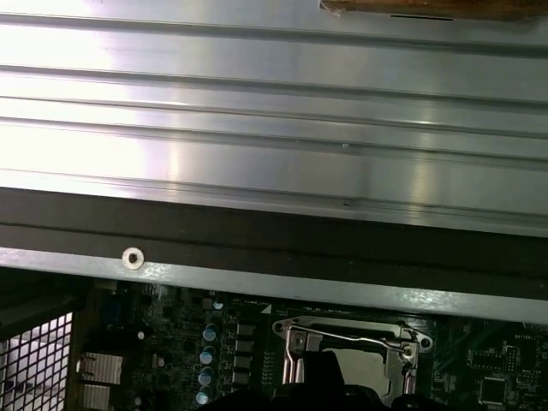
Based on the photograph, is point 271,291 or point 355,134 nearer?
point 271,291

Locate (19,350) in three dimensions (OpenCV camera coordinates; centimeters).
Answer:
(-11.7, 6.5, 15.5)

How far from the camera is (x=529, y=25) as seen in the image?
0.237m

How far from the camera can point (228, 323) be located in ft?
0.730

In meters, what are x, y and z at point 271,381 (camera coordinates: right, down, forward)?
(-0.002, 0.112, 0.220)

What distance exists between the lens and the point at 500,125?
0.801ft

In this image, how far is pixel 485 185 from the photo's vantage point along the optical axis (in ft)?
0.821

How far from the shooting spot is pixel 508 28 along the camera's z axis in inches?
9.36

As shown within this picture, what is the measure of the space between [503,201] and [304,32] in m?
0.192

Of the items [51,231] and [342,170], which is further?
[342,170]

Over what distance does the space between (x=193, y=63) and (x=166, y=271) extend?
0.703ft

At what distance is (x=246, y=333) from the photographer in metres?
0.216

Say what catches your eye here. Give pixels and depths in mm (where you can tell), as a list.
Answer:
- thin wire locking lever (368, 340)
- silvery cpu cover (295, 343): 215 mm

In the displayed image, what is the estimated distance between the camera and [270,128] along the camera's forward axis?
0.255 m

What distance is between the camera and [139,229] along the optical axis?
7.5cm

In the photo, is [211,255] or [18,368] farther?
[18,368]

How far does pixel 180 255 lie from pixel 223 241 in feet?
0.034

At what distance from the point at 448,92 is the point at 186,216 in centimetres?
23.7
